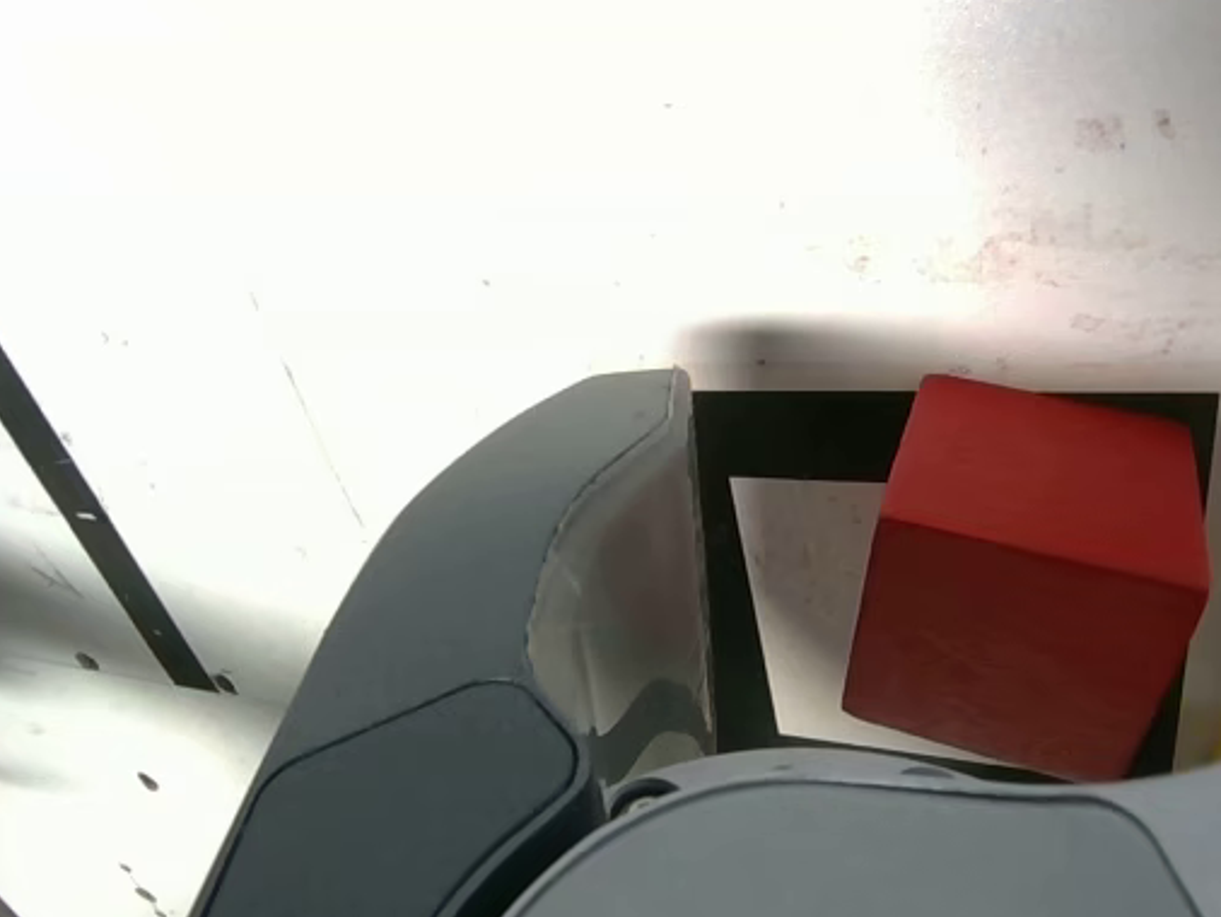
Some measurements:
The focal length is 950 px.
Check whether the red cube measures more than 91mm from side to side. (yes/no) No.
